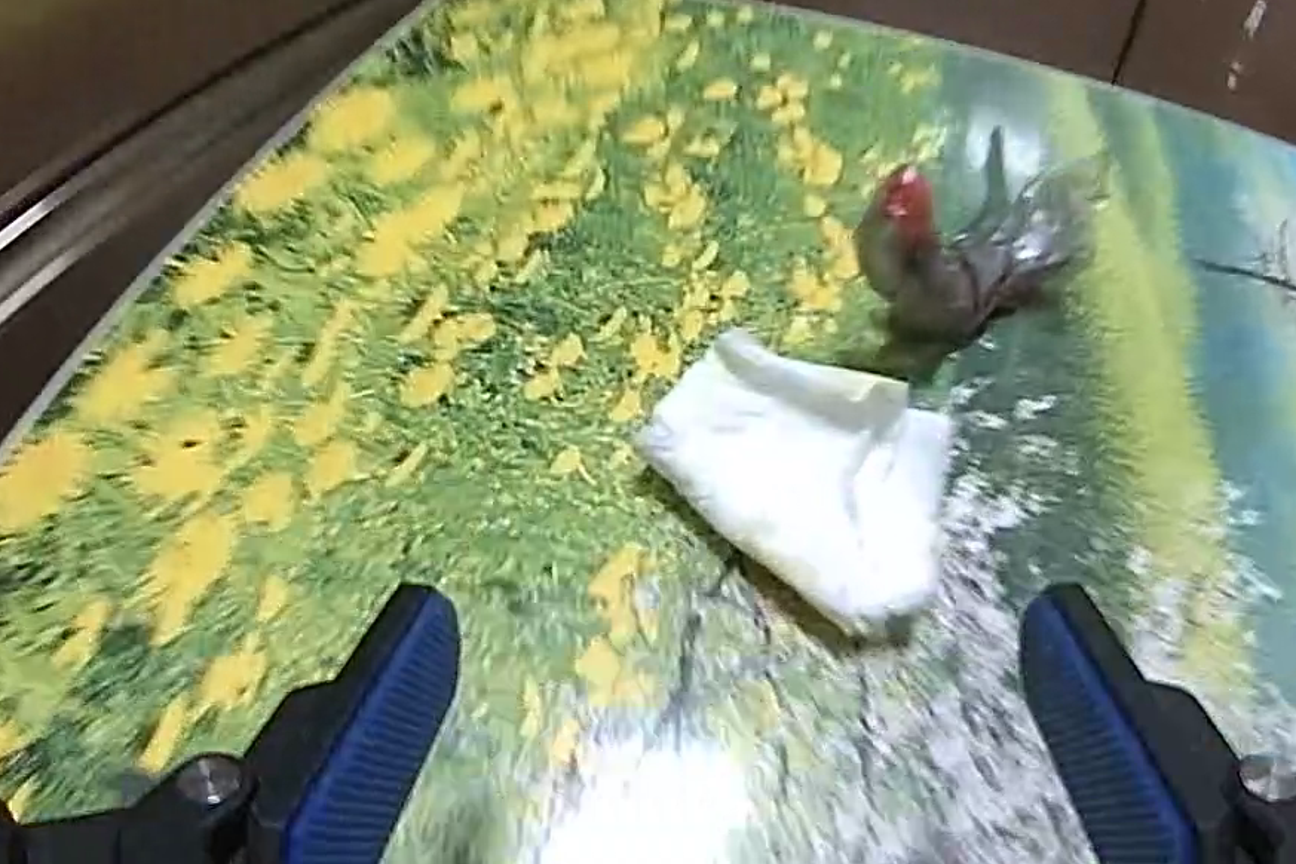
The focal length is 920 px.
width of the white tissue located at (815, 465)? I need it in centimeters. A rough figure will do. about 7 cm
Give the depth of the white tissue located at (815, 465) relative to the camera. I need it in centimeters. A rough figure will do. about 20 cm
